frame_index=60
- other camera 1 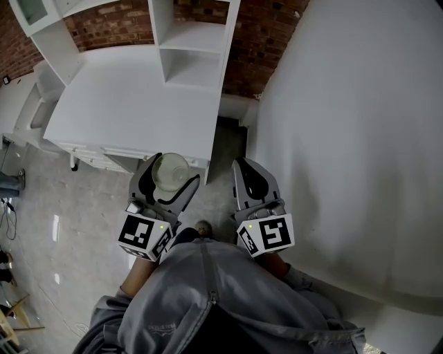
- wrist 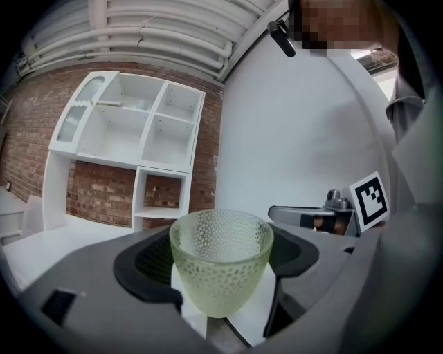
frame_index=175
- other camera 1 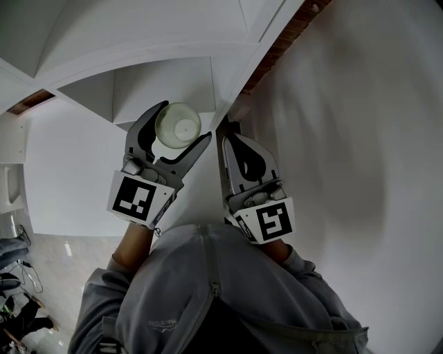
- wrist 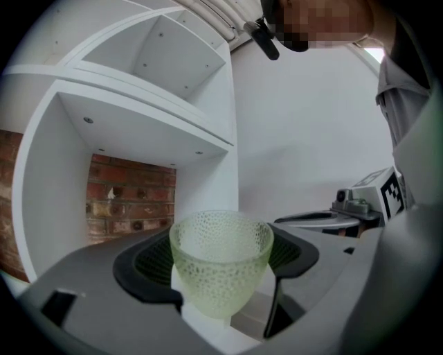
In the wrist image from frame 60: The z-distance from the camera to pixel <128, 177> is 64 cm.
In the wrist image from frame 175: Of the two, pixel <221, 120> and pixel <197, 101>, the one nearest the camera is pixel <221, 120>.
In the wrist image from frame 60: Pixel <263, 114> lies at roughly 56 cm from the camera.
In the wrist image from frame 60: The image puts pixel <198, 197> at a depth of 89 cm.
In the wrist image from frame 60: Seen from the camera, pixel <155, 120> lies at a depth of 55 cm.
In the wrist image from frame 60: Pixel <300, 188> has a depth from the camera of 35 cm.
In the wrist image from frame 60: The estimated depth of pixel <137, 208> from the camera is 47 cm.
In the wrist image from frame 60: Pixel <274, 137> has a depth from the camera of 48 cm.
